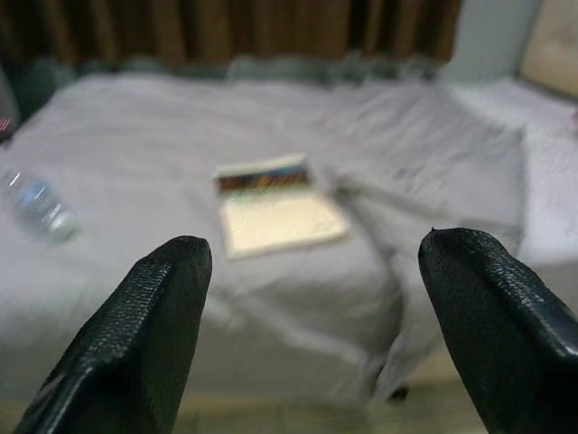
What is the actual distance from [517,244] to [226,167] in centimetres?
56.3

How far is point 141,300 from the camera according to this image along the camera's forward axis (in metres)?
0.065

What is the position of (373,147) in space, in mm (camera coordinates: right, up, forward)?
(199, 170, 893)

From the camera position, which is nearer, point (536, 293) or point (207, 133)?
point (536, 293)

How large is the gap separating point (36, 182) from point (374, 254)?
0.644 metres

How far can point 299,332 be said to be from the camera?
54.4cm

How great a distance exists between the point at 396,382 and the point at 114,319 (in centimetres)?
60.4

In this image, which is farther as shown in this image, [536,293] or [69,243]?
[69,243]

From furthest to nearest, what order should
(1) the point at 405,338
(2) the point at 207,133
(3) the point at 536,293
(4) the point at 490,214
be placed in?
(2) the point at 207,133
(4) the point at 490,214
(1) the point at 405,338
(3) the point at 536,293

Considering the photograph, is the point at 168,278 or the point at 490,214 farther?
the point at 490,214

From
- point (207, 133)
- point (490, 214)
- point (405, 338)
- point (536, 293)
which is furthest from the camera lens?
point (207, 133)

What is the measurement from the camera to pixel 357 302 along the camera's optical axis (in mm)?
551

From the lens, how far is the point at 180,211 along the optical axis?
2.090 feet

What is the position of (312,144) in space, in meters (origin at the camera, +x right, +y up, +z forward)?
(0.049, 0.178, 0.891)

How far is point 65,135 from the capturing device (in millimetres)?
878

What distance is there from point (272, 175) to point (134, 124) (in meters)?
0.427

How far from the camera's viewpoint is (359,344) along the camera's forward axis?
57.6 centimetres

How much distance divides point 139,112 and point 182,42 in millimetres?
293

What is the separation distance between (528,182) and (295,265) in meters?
0.591

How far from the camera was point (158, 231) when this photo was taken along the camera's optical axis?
591 millimetres

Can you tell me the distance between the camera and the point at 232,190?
0.706 m

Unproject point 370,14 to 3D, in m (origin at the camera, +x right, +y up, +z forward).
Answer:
(0.244, 0.631, 1.126)

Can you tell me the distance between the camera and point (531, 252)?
24.37 inches
